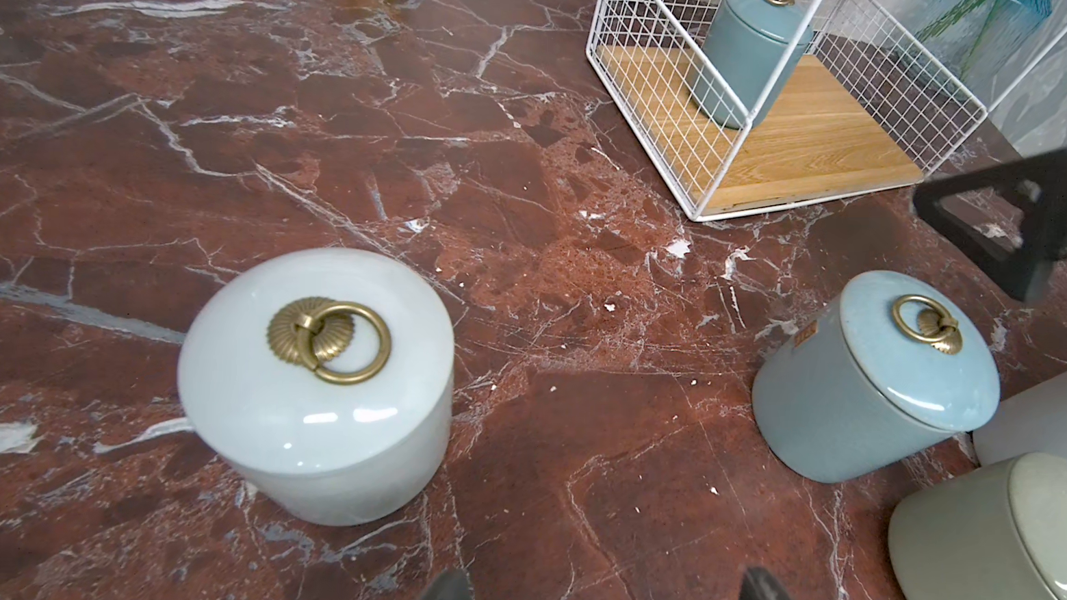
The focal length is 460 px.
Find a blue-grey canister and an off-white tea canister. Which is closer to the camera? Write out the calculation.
Blue-grey canister: pixel (882, 379), depth ≈ 19.7 cm
Off-white tea canister: pixel (316, 347), depth ≈ 12.9 cm
Compare the depths: 12.9 < 19.7
Closer: off-white tea canister
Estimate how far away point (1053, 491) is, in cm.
19.3
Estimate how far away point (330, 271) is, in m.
0.148
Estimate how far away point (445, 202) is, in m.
0.287
